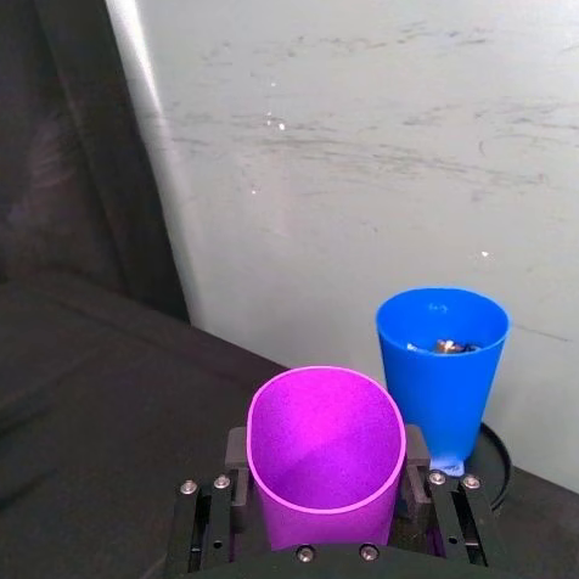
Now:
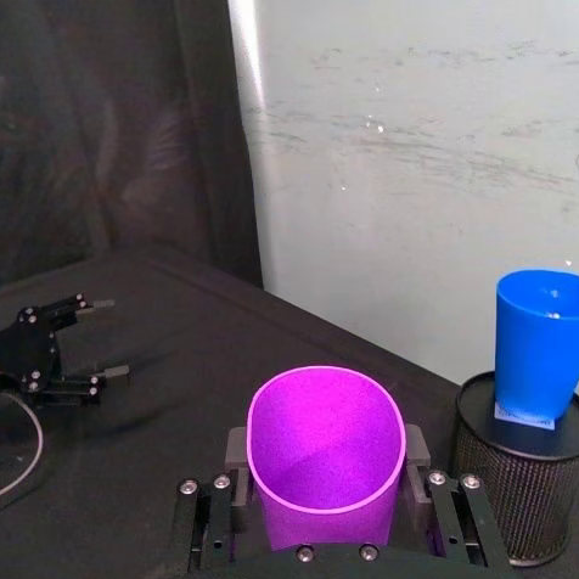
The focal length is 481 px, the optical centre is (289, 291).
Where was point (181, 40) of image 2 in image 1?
[51, 42]
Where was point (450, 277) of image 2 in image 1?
[371, 278]
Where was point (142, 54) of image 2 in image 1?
[6, 60]
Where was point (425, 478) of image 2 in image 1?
on the gripper
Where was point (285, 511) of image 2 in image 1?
on the gripper
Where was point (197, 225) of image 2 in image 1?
[99, 246]
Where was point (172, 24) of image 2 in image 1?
[37, 25]
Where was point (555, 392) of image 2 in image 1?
[458, 434]
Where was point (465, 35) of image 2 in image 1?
[354, 20]
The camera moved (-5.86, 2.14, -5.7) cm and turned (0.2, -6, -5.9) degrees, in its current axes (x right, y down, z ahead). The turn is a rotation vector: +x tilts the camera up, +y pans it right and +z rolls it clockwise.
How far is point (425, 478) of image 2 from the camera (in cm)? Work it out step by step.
Match in image 1: it moves with the camera, so can't triangulate
Estimated depth: about 14.2 cm
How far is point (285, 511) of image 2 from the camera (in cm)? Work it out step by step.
Match in image 1: it moves with the camera, so can't triangulate
Estimated depth: about 13.6 cm
